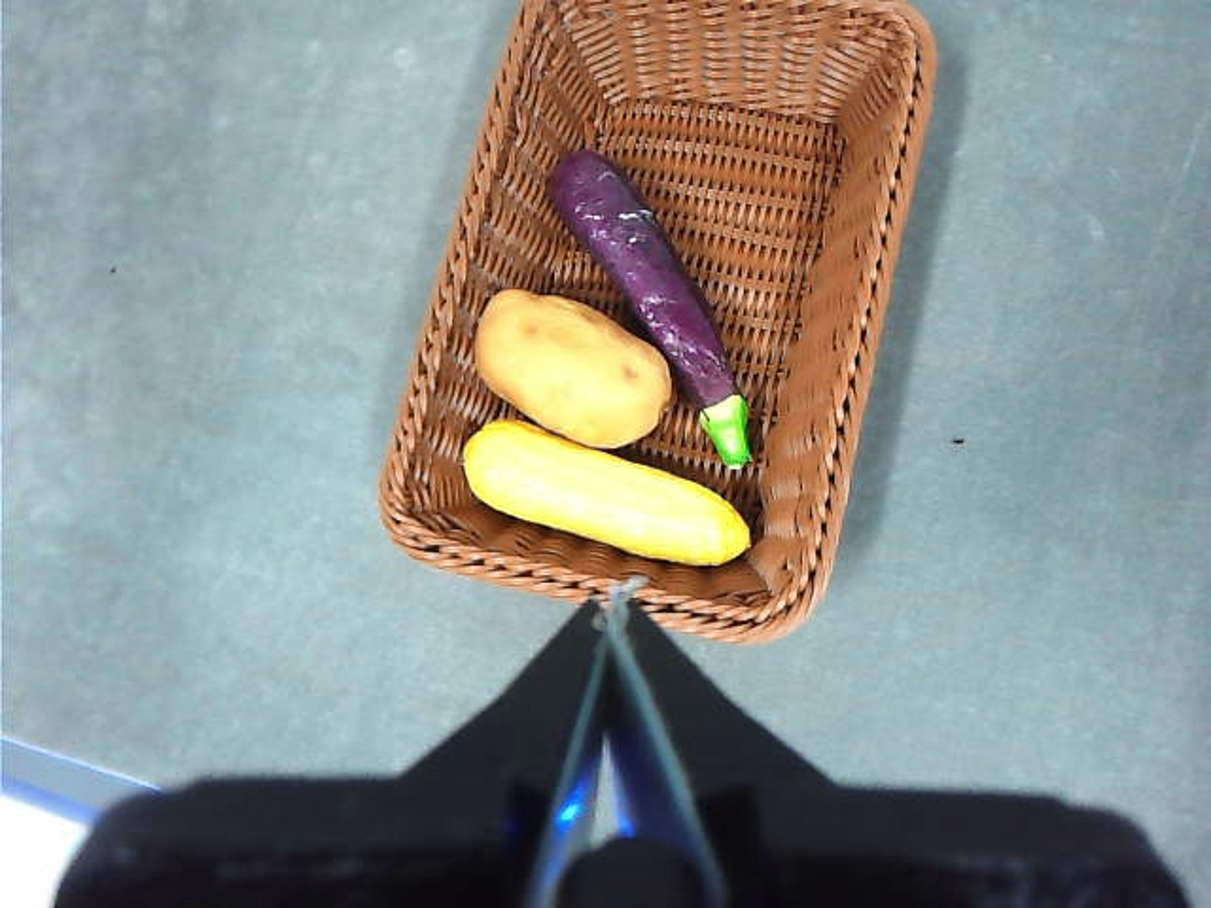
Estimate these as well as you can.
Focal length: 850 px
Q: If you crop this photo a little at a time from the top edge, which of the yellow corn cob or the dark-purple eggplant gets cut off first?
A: The dark-purple eggplant
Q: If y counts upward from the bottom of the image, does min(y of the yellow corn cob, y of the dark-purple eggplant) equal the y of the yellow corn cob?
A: Yes
